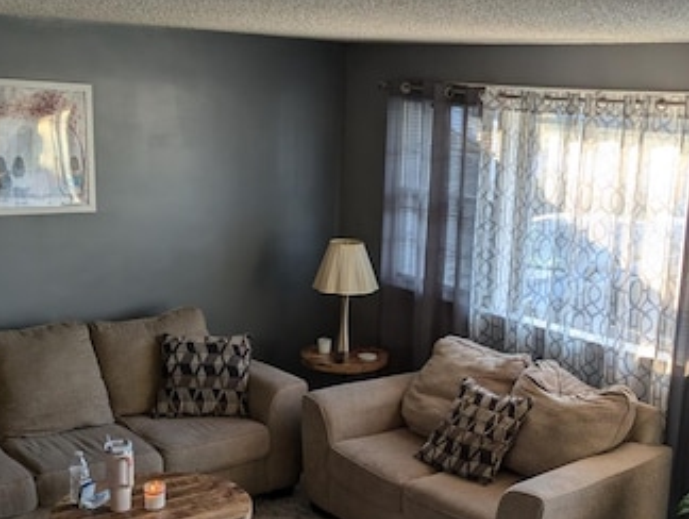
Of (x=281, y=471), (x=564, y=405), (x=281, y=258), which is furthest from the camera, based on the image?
(x=281, y=258)

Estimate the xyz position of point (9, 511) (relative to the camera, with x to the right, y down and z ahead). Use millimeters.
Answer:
(-1323, 1002, 4009)

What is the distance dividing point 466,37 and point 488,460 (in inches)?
69.9

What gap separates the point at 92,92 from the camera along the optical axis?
505cm

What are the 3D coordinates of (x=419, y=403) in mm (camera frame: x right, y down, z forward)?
(354, 673, 4632)

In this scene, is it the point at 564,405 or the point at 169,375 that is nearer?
the point at 564,405

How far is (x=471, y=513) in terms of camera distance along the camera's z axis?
3.79 m

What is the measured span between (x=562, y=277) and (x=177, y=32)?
7.61 feet

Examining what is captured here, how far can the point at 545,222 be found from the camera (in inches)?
184

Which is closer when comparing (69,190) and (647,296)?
(647,296)

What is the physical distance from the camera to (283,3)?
2857mm

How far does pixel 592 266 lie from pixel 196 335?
6.58 ft

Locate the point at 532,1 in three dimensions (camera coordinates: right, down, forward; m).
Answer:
(0.45, -0.62, 2.40)

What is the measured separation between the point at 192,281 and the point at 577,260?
2.13 m

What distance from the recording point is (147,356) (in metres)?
4.97

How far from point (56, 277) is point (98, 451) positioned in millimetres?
1071

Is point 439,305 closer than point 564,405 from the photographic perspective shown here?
No

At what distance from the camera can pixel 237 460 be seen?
4626 mm

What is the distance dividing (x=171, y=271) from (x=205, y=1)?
2661 mm

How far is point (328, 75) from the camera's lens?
19.1ft

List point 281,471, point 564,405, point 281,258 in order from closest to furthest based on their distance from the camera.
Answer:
point 564,405 < point 281,471 < point 281,258

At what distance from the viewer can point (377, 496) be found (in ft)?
13.9

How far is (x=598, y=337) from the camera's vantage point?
4480mm
